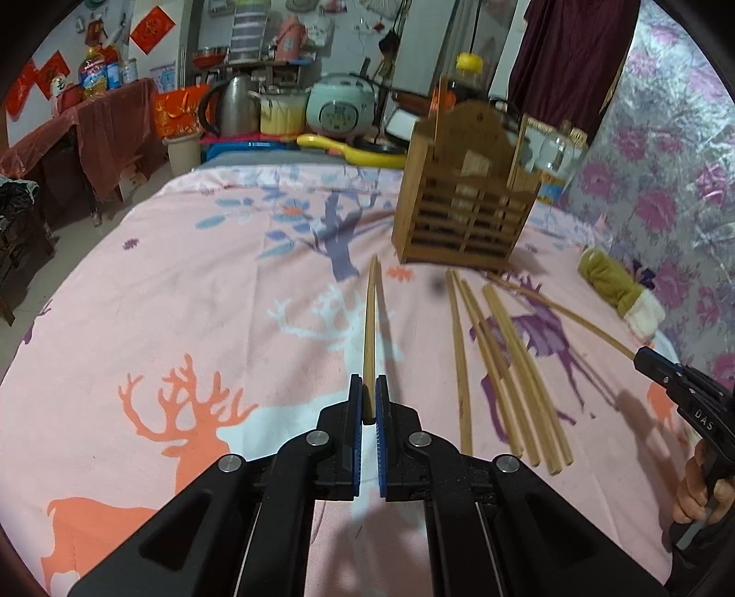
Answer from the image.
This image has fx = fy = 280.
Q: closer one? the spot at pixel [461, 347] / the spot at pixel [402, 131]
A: the spot at pixel [461, 347]
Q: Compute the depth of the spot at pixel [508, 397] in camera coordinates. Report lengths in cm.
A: roughly 20.0cm
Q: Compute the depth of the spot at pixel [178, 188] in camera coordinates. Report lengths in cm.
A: roughly 37.8cm
